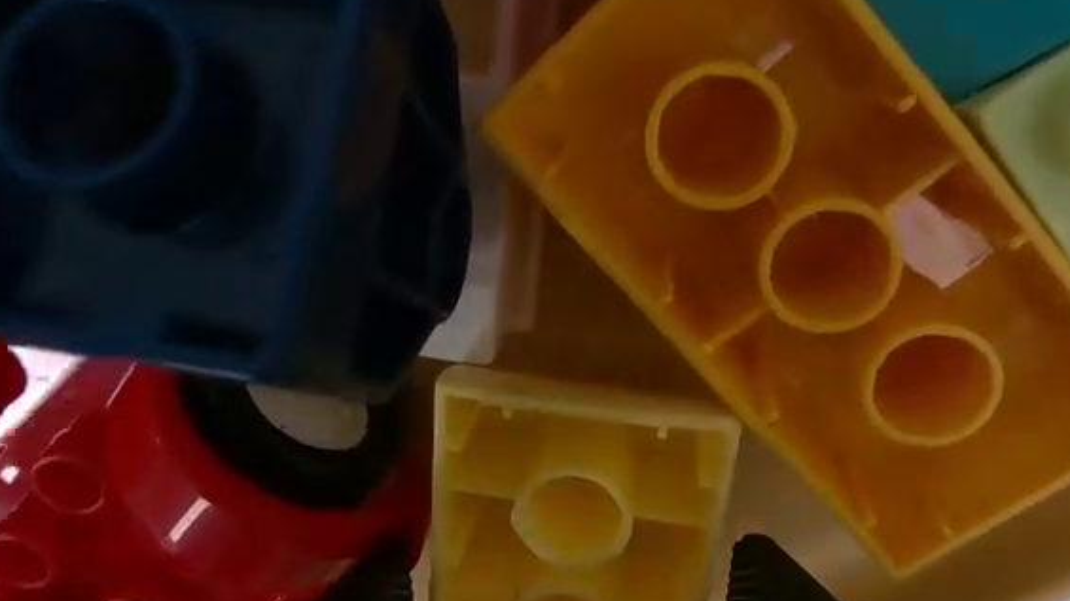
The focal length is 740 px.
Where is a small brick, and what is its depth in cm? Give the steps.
Location: (572, 581)
Endpoints: (431, 539), (705, 583)
Apparent size = sqrt((705 - 431)**2 + (583 - 539)**2) = 278 px
Actual size ~ 3.3 cm
Depth = focal length * actual size / apparent size = 740 * 3.3 / 278 = 8.8 cm
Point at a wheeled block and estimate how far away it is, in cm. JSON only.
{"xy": [233, 467], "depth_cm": 8.0}
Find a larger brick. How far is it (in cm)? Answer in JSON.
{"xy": [819, 241], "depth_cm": 7.5}
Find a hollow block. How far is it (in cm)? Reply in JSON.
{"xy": [177, 194], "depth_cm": 4.8}
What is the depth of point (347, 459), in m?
0.089
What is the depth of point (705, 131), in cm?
7.2
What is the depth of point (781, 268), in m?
0.076
